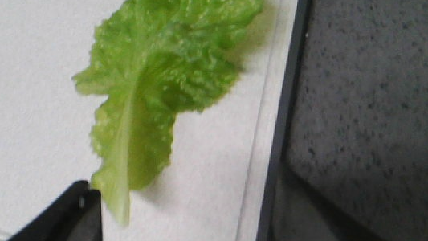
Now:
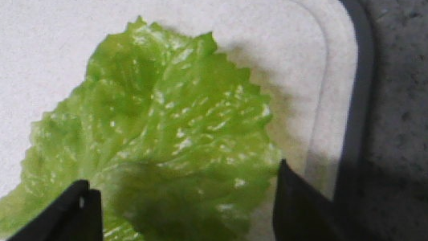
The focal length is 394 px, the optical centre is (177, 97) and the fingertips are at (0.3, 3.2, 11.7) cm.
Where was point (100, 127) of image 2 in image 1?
[149, 14]
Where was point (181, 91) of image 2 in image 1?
out of view
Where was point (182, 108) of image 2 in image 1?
out of view
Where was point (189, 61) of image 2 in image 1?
out of view
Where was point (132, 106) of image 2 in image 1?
[168, 4]
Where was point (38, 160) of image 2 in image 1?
[101, 49]
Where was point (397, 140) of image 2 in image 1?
[327, 3]
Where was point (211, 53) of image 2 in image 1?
out of view
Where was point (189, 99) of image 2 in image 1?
out of view
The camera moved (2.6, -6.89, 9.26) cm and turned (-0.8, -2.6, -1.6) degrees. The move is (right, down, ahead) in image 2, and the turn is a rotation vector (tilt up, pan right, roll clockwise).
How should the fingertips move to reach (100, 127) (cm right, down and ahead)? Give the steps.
Same point in image 1: (149, 14)
Lens distortion: small
With the camera's turn undone = (149, 14) rotated by (0.8, 2.6, 1.6) degrees = (169, 8)
Parallax in y = 8 − 127 = -119 px
Pixels from centre = 8 − 97 = -89 px
Depth = (focal length × move down − pixels from centre × move ahead) ÷ parallax = (394 × (-6.89) − (-89) × 9.26) ÷ (-119) = (-2714.66 − (-824.14)) ÷ (-119) = -1890.52 ÷ (-119) = 15.9 cm
Right of the camera = (x − centre x) × depth ÷ focal length = (100 − 177) × 15.9 ÷ 394 = -3.1 cm
Down from the camera = (y − centre y) × depth ÷ focal length = (127 − 97) × 15.9 ÷ 394 = 1.2 cm
Offset = (right, down, depth) − fingertips = (-3.1, 1.2, 15.9) − (0.3, 3.2, 11.7) = (-3.4, -2.0, 4.2) cm
If I closed now, would that point be between the fingertips? no
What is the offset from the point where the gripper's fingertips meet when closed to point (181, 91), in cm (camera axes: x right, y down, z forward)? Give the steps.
Same point in image 1: out of view, so can't triangulate
Depth ≈ 13.8 cm
Right of the camera = (x − centre x) × depth ÷ focal length = (181 − 177) × 13.8 ÷ 394 = 0.1 cm
Down from the camera = (y − centre y) × depth ÷ focal length = (91 − 97) × 13.8 ÷ 394 = -0.2 cm
Offset = (right, down, depth) − fingertips = (0.1, -0.2, 13.8) − (0.3, 3.2, 11.7) = (-0.2, -3.4, 2.1) cm
If I closed now, would that point be between the fingertips? no
